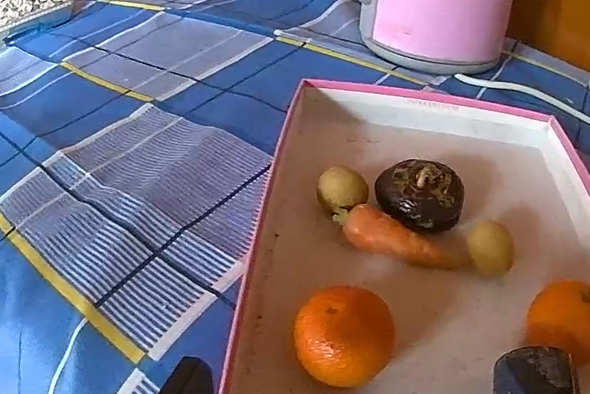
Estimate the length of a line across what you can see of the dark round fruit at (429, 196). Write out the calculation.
Physical size ≈ 4.7 cm
Edges: (374, 188), (462, 202)
Size in pixels = sqrt((462 - 374)^2 + (202 - 188)^2) = 89 px
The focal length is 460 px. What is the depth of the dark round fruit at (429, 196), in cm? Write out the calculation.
Depth = focal length * physical size / size in pixels = 460 * 4.7 / 89 = 24.3 cm
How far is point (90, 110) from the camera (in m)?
0.309
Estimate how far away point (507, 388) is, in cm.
9.8
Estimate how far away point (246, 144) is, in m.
0.287
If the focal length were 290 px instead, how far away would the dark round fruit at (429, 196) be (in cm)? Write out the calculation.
Depth = focal length * physical size / size in pixels = 290 * 4.7 / 89 = 15.3 cm
